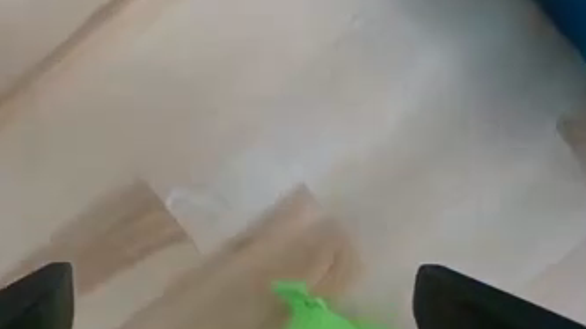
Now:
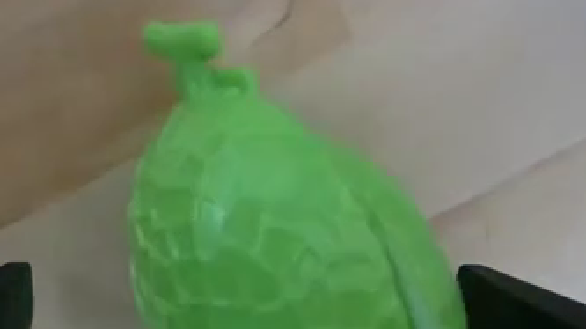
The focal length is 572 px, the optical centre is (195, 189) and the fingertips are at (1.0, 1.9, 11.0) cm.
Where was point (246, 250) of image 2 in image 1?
out of view
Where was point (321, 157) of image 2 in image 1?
out of view
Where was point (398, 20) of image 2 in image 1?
[393, 256]
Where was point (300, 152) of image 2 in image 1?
out of view
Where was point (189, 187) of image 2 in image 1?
out of view
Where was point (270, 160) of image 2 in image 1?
out of view
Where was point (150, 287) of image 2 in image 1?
out of view
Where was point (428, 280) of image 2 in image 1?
out of view
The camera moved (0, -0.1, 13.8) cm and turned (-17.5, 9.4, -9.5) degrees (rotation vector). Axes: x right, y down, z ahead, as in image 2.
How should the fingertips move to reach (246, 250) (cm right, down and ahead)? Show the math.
Same point in image 1: out of view, so can't triangulate
Depth by eye: about 8.6 cm
Right of the camera = (x - centre x) * depth / focal length = (246 - 195) * 8.6 / 572 = 0.8 cm
Down from the camera = (y - centre y) * depth / focal length = (250 - 189) * 8.6 / 572 = 0.9 cm
From the fingertips = (right, down, depth) - fingertips = (0.8, 0.9, 8.6) - (1.0, 1.9, 11.0) = (-0.2, -1.0, -2.4) cm
Would the fingertips close on that exact spot? maybe
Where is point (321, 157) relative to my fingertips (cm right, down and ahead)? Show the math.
Same point in image 1: out of view, so can't triangulate
Depth by eye: about 9.2 cm
Right of the camera = (x - centre x) * depth / focal length = (321 - 195) * 9.2 / 572 = 2.0 cm
Down from the camera = (y - centre y) * depth / focal length = (157 - 189) * 9.2 / 572 = -0.5 cm
From the fingertips = (right, down, depth) - fingertips = (2.0, -0.5, 9.2) - (1.0, 1.9, 11.0) = (1.0, -2.4, -1.8) cm
Would the fingertips close on that exact spot? no
